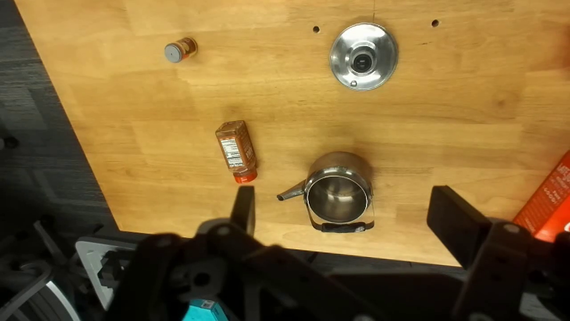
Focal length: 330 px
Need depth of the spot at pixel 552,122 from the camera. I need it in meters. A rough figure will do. 0.47 meters
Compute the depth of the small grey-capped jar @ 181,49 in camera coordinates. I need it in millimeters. 486 millimeters
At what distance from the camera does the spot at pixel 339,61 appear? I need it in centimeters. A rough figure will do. 48 centimeters
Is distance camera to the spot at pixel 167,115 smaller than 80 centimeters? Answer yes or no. yes
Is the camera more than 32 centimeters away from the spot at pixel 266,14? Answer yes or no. yes
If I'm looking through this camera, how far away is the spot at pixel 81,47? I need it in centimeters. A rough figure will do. 58 centimeters
